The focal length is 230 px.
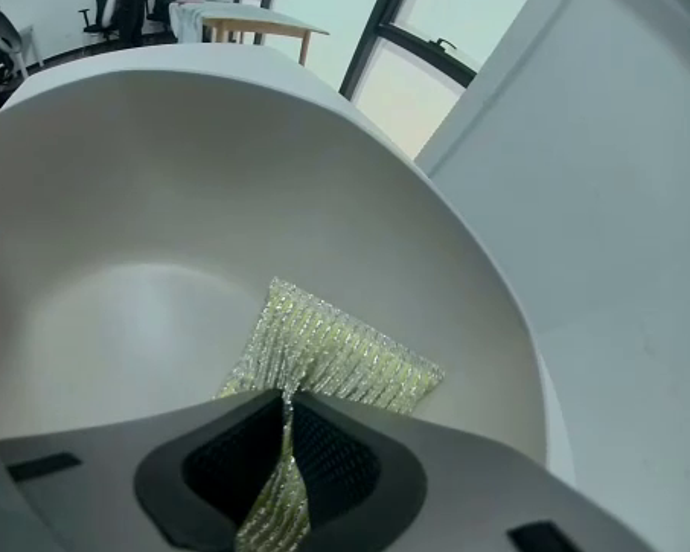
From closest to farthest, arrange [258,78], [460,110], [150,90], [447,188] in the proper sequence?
[150,90] → [258,78] → [460,110] → [447,188]

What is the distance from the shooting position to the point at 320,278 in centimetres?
13.9

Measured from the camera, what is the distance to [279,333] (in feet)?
0.411

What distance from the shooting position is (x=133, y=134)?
0.275ft

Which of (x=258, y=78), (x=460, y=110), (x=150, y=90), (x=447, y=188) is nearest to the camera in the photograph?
(x=150, y=90)

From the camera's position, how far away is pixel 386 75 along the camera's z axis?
1278mm

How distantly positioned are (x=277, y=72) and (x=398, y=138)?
1275 mm

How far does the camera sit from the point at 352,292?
5.51 inches

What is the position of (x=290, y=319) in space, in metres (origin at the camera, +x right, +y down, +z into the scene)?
(-0.031, 0.025, 0.128)

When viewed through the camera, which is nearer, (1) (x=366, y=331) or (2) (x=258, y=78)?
(1) (x=366, y=331)

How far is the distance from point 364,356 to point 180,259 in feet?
0.429

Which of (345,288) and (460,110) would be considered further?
(460,110)

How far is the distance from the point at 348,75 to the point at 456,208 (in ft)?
4.031

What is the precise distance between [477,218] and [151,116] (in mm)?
1224

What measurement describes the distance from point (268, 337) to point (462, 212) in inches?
47.33

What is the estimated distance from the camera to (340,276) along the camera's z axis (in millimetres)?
140

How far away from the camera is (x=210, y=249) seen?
13.0cm

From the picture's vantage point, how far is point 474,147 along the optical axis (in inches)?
36.53

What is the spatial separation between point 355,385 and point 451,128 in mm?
1188

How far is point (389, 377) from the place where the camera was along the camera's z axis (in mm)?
128

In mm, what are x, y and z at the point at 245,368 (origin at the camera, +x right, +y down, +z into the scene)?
(-56, 54, 118)

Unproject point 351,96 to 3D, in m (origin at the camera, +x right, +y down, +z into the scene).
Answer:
(0.104, -1.341, 1.509)
